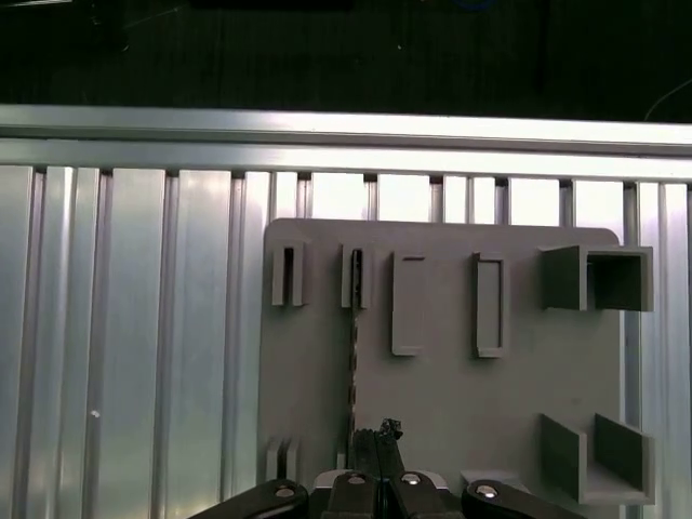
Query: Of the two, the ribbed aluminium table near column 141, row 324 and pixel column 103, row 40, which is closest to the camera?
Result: the ribbed aluminium table near column 141, row 324
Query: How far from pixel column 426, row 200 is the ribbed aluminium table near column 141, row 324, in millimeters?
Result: ~183 millimeters
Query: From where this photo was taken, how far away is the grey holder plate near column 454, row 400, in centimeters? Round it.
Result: ~24 centimeters
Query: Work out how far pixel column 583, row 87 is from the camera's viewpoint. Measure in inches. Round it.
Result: ~43 inches
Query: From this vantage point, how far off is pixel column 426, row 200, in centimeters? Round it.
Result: ~26 centimeters
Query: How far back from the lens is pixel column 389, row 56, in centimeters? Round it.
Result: ~108 centimeters
